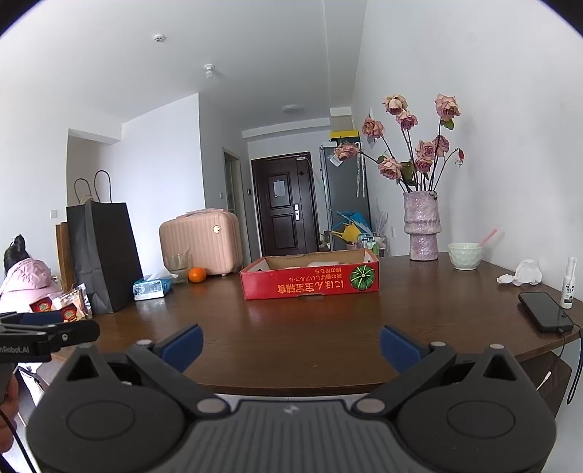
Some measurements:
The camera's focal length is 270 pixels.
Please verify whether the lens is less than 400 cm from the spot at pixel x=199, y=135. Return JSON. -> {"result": true}
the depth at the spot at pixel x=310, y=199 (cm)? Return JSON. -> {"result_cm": 523.5}
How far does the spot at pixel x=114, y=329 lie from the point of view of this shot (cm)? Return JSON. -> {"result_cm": 52.1}
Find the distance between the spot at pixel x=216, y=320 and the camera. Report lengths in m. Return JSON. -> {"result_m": 0.541}
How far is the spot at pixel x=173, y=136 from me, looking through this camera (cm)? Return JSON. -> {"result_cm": 304.6}
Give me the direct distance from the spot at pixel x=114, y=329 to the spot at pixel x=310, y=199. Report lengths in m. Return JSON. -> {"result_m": 4.978}
